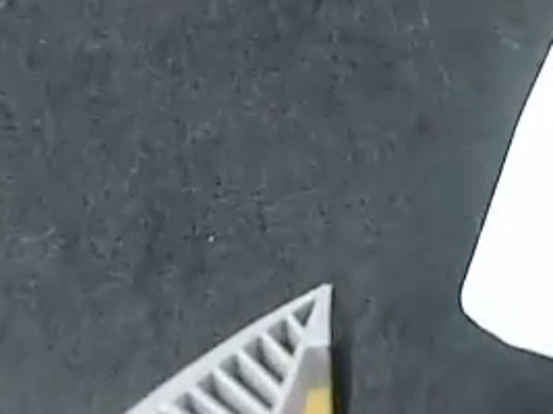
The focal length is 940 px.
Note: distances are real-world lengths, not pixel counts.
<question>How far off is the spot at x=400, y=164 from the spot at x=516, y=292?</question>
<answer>Approximately 3.8 centimetres</answer>
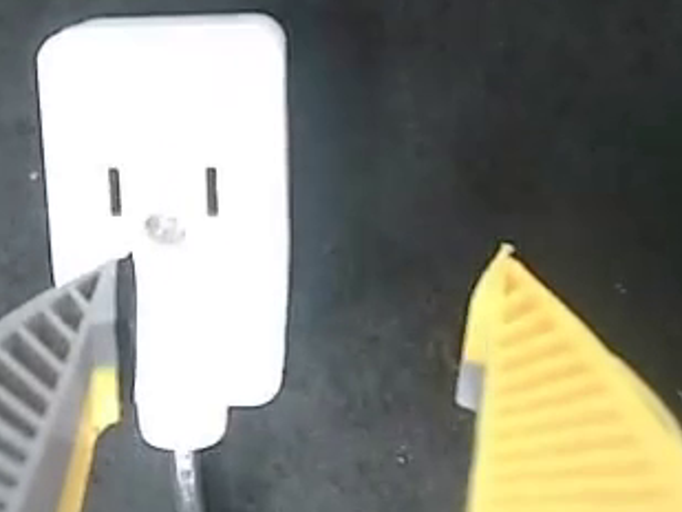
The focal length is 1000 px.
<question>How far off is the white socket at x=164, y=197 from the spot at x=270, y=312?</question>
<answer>Approximately 2.0 centimetres</answer>
